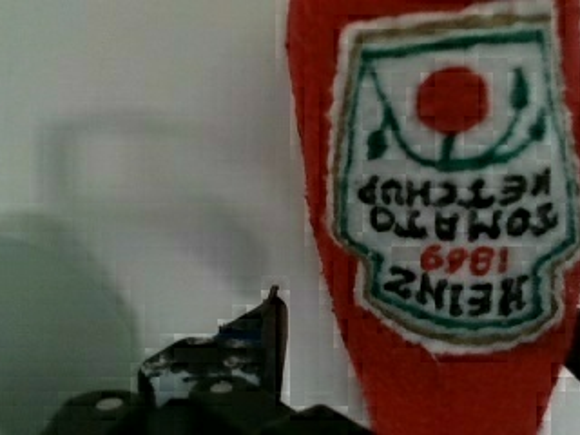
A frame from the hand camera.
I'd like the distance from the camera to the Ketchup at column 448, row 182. 125 millimeters
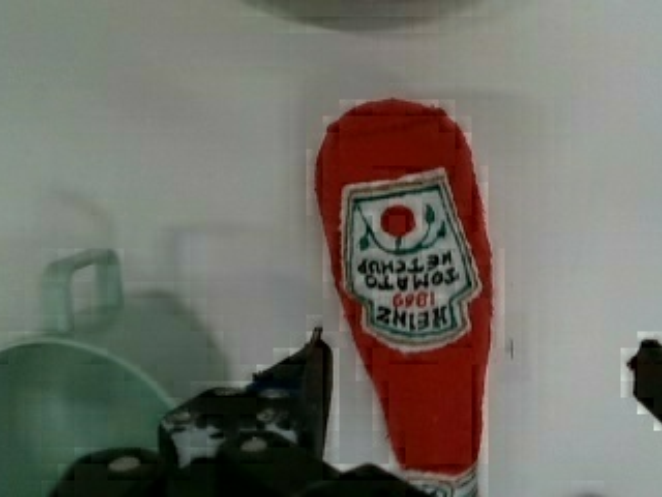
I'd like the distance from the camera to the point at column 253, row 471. 94 millimeters
